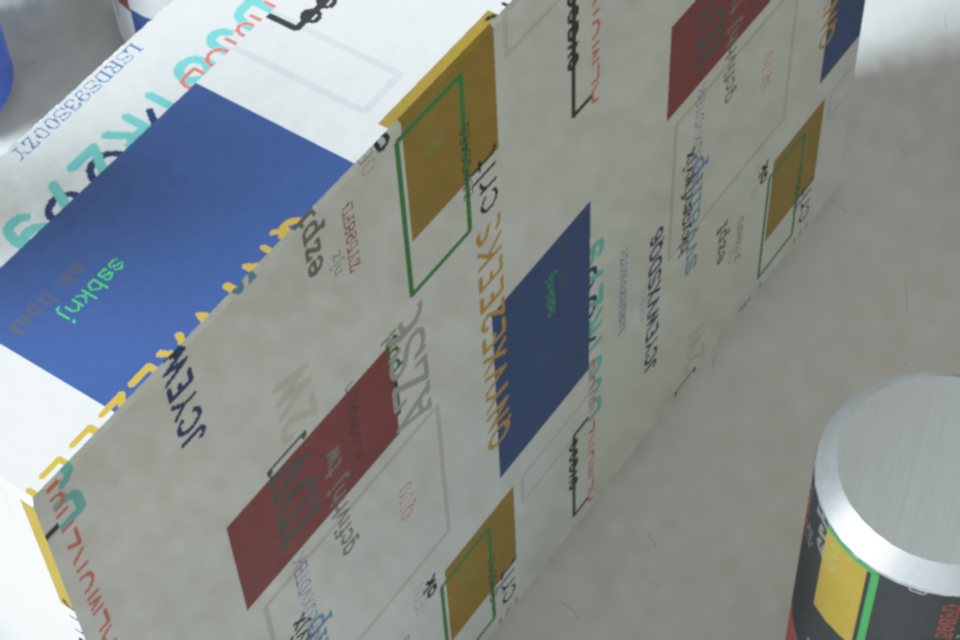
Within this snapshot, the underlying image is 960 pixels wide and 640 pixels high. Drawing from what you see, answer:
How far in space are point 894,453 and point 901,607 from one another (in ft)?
0.100

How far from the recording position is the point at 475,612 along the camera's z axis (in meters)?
0.516

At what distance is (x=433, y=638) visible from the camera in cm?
49.8

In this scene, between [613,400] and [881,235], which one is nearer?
[613,400]

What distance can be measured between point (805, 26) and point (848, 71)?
5.5 cm

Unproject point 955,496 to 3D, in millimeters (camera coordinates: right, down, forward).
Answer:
(93, 35, 399)

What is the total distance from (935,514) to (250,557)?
13.3 centimetres

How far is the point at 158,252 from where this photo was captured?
0.344 metres

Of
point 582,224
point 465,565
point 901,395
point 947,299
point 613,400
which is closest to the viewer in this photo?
point 901,395

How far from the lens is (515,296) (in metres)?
0.444

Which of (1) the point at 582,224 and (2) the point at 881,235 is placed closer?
(1) the point at 582,224

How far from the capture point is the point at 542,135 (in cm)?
41.7

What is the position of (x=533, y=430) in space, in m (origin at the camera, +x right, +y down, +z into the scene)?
(0.013, 0.027, 0.492)

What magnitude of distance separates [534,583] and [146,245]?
22.8cm

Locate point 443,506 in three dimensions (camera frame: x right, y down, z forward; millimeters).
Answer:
(-8, 42, 464)

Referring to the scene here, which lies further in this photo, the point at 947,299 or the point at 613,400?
the point at 947,299

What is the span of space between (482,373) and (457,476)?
29 millimetres

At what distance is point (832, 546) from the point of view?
0.405 m

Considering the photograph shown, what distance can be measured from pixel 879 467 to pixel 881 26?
0.977 feet

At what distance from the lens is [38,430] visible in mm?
323

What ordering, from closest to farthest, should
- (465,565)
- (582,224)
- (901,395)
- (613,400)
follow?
(901,395), (582,224), (465,565), (613,400)

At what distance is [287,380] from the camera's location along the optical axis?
0.369 metres

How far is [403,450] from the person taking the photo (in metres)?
0.429
